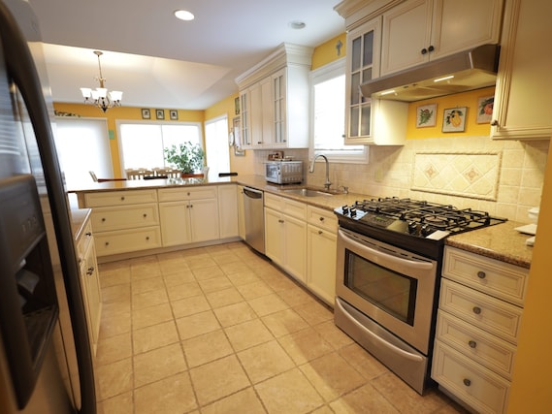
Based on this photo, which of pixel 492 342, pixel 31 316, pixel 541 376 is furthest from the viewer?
pixel 492 342

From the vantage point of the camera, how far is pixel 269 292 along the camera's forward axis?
2.81 meters

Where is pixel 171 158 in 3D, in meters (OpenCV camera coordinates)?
(-2.57, -1.19, 7.43)

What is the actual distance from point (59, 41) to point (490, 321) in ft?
14.0

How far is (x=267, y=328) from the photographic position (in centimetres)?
226

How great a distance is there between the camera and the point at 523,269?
45.9 inches

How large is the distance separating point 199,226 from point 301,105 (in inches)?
78.9

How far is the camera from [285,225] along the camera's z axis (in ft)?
9.81

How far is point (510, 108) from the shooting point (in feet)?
4.64

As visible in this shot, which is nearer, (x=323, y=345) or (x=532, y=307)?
(x=532, y=307)

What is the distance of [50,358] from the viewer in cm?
53

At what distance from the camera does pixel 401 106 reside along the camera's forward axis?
225 centimetres

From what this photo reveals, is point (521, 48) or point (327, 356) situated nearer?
point (521, 48)

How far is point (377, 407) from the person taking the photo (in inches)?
61.4

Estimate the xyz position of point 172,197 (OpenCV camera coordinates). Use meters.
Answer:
(-1.28, -0.12, 3.75)

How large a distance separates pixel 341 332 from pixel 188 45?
3.24 meters

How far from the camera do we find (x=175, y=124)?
8071 millimetres

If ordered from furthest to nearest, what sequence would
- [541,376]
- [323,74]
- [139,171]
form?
[139,171], [323,74], [541,376]

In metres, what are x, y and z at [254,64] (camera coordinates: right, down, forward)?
(-0.28, -1.87, 3.93)

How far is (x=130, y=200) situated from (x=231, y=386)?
2.56m

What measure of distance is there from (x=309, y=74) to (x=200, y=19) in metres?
1.27

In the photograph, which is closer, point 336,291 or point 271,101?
point 336,291

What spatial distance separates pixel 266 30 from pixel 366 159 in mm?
1569
